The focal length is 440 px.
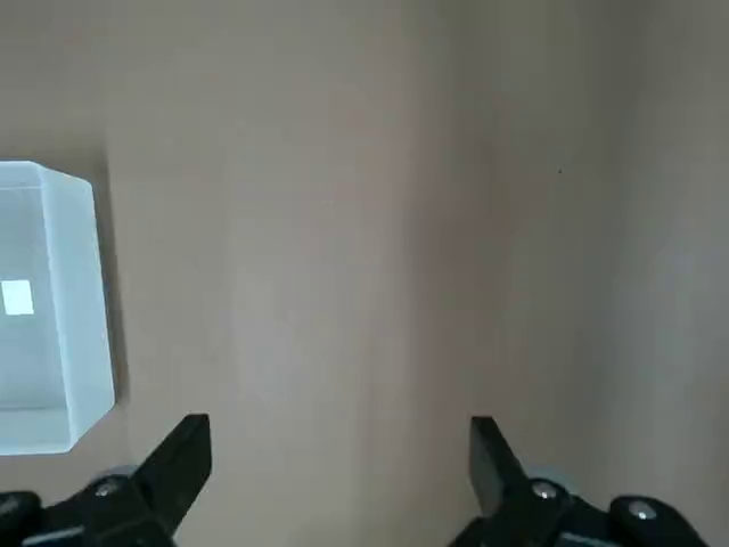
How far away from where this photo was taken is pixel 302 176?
56.2cm

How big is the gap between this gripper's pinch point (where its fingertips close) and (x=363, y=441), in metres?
0.478

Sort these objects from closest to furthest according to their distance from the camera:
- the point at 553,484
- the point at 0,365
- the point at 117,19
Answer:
the point at 553,484
the point at 117,19
the point at 0,365

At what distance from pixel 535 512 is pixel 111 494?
90mm

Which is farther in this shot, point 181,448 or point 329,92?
point 329,92

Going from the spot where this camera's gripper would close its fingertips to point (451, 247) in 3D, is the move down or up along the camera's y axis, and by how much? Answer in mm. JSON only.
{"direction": "up", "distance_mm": 92}

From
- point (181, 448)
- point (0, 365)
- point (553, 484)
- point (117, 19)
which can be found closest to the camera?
point (553, 484)

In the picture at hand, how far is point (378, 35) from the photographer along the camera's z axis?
54.3 cm

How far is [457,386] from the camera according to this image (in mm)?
595

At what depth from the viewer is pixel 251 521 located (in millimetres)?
614

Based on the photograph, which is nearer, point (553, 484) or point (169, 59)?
point (553, 484)

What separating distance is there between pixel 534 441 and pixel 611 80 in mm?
483

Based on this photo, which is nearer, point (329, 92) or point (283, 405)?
point (329, 92)

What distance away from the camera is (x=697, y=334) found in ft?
1.929

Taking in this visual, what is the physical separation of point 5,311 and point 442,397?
0.589 meters

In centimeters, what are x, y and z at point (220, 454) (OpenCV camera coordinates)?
(-20.0, 23.9, 60.3)

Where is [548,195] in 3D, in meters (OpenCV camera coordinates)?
(0.234, -0.109, 0.567)

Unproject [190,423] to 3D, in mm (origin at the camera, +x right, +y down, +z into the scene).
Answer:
(-52, 43, 131)

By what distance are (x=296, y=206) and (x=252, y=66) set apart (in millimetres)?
181

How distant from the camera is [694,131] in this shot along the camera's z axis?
559 millimetres

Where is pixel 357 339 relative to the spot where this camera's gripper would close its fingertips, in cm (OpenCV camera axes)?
(-0.4, 2.8, 43.0)

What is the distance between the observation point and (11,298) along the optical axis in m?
0.572

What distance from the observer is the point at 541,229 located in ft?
1.877

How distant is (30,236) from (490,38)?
2.087ft

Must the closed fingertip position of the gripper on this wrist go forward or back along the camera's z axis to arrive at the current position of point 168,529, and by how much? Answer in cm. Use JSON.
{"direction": "back", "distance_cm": 4.4}

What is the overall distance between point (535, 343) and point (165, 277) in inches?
19.54

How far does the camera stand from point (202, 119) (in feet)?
1.813
